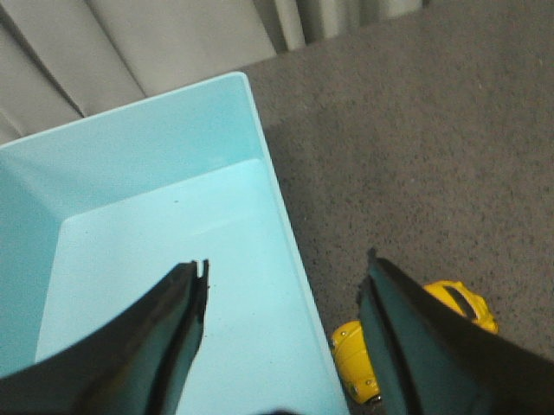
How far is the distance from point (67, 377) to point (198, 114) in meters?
0.35

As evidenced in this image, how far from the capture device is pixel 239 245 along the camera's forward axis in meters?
0.37

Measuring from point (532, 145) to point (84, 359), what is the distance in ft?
1.33

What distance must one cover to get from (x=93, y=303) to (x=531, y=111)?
43.5 cm

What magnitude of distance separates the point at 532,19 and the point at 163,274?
0.51 meters

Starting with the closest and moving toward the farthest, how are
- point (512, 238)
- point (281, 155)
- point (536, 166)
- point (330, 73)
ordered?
point (512, 238) → point (536, 166) → point (281, 155) → point (330, 73)

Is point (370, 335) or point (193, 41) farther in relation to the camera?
point (193, 41)

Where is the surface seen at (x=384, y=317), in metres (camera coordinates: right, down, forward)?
(0.025, 0.031, 0.101)

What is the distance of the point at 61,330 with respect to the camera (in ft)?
1.17

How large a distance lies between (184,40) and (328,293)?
39.2 cm

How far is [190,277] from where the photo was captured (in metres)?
0.11

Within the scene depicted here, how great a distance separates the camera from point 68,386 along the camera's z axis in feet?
0.21

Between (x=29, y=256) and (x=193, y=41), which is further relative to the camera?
(x=193, y=41)

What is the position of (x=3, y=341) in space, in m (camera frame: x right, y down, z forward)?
(-0.206, 0.116, 0.321)

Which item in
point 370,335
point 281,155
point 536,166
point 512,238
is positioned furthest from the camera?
point 281,155

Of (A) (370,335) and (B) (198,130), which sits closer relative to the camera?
(A) (370,335)

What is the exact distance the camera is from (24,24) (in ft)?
1.59

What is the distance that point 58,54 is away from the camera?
1.694 ft

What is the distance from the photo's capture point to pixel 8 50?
504 millimetres

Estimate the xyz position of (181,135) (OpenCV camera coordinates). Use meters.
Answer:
(-0.092, -0.051, 0.406)

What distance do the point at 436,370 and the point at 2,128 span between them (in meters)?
0.64

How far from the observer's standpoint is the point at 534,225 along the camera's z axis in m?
0.32

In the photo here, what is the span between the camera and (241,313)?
12.95 inches
